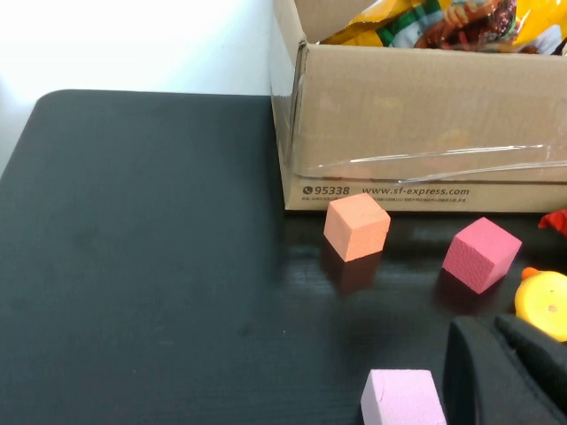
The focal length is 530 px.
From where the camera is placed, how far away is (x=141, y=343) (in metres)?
0.348

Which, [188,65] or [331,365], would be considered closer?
[331,365]

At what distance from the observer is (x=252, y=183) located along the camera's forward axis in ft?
1.597

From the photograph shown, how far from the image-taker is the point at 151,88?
59.4 cm

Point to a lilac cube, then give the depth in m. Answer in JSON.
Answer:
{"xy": [404, 400], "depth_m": 0.294}

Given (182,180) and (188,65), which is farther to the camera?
(188,65)

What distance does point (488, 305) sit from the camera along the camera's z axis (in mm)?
396

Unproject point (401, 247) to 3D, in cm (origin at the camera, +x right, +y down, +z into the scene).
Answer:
(9.9, 2.3, 43.7)

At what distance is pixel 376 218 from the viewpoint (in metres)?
0.408

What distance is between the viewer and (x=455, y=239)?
402 mm

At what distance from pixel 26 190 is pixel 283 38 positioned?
0.827ft

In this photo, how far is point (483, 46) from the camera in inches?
14.49

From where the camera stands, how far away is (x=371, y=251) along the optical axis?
0.426m

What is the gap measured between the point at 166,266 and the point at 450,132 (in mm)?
236

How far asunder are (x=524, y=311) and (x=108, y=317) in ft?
0.932

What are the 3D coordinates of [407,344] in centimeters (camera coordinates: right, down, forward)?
(8.6, 8.5, 36.3)

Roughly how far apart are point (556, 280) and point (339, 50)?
21.3 cm

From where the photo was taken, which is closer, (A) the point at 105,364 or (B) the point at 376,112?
(A) the point at 105,364
